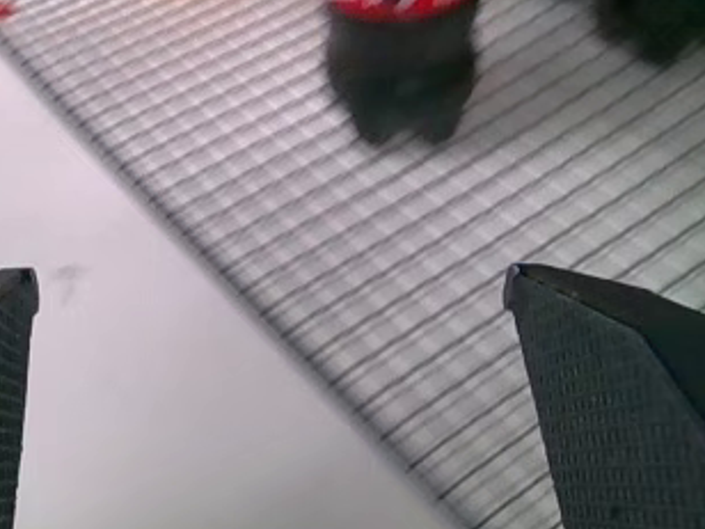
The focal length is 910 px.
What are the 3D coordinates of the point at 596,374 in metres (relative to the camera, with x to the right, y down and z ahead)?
(0.022, 0.010, 0.088)

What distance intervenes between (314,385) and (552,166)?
5.29 inches

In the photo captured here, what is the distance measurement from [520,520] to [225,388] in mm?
97

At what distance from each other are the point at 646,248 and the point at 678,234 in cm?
1.4

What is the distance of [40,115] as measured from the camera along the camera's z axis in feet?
1.29

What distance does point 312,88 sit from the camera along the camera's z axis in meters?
0.40

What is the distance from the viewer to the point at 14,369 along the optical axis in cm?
9.0

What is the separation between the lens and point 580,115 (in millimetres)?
383

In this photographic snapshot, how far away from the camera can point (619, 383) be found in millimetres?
83

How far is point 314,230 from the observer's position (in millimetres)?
342

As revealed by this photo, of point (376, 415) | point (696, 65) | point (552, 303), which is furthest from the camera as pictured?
point (696, 65)

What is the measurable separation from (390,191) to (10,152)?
163 millimetres

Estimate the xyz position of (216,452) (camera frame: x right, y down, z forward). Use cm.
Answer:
(-4.2, 5.8, 27.8)

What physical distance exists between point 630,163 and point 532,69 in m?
0.07

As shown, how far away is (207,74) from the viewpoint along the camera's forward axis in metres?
0.41

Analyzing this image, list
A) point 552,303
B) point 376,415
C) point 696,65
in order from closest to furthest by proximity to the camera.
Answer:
point 552,303 → point 376,415 → point 696,65

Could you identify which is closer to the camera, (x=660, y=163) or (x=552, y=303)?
(x=552, y=303)

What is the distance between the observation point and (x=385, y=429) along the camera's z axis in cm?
28.5

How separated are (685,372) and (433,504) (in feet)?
0.66

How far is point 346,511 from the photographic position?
0.27 meters

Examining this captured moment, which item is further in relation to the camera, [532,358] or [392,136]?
[392,136]

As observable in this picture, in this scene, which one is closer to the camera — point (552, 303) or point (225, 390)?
point (552, 303)

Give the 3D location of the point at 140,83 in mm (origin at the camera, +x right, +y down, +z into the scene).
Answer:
(-96, -83, 406)
